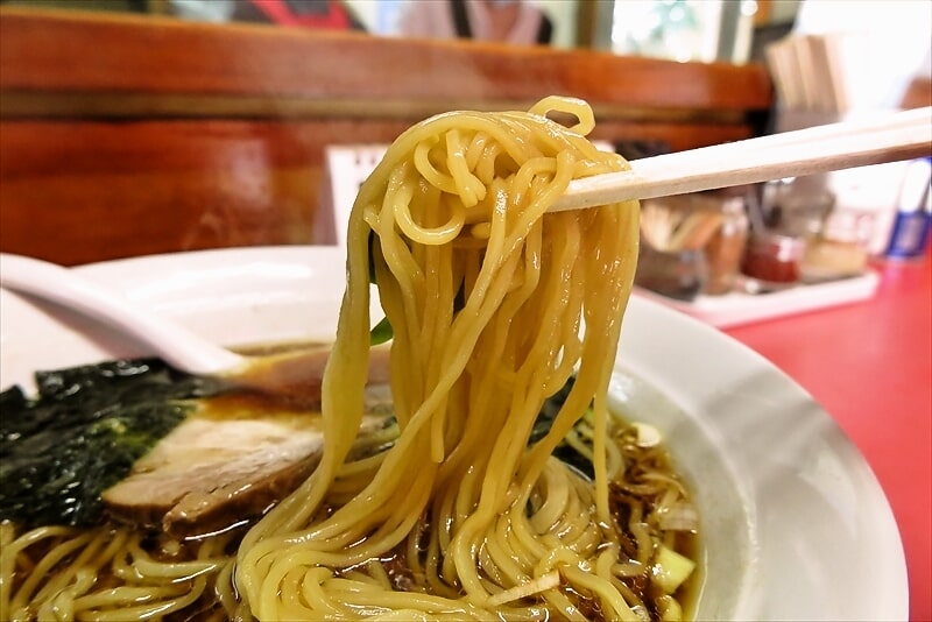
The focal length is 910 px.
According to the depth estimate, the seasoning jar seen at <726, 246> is 58.6 centimeters from the camera.
